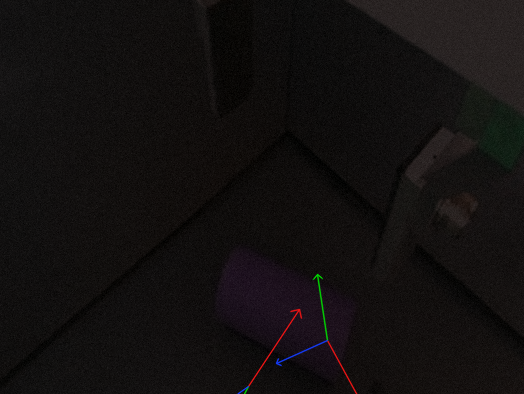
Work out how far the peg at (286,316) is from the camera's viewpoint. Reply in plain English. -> The estimated depth of the peg at (286,316) from the camera is 26.4 centimeters.
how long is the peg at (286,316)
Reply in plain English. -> The span of the peg at (286,316) along its longest direction is 9.8 centimeters.
